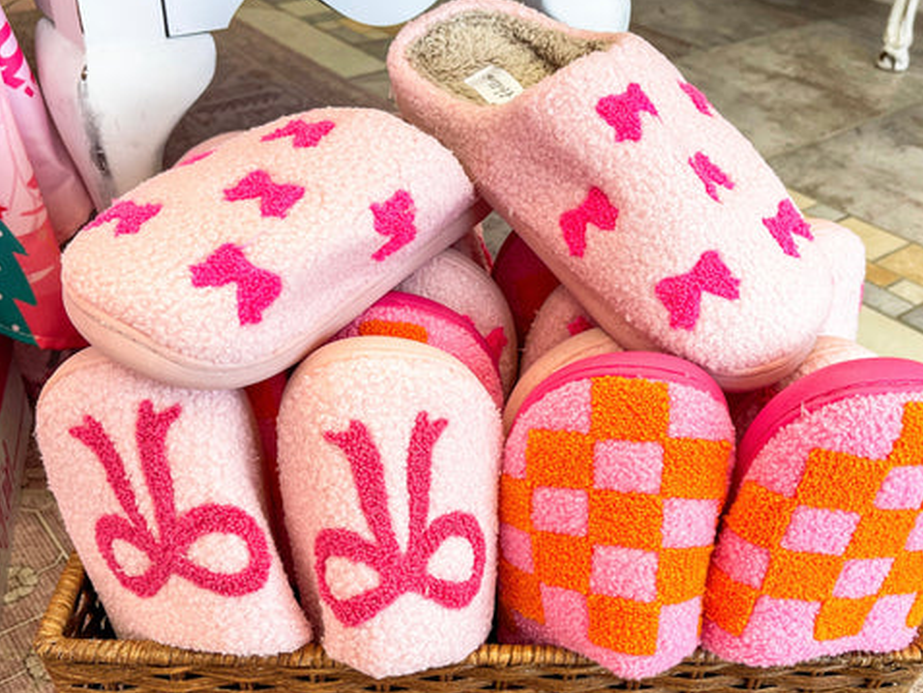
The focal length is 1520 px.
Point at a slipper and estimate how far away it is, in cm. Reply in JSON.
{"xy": [620, 184], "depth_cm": 73.3}
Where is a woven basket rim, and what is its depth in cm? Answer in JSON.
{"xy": [312, 655], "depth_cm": 70.4}
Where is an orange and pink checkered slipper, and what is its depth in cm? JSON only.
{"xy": [612, 510], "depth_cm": 69.0}
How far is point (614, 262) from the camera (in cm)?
73.7
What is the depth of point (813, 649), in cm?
71.5
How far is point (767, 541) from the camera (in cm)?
69.4
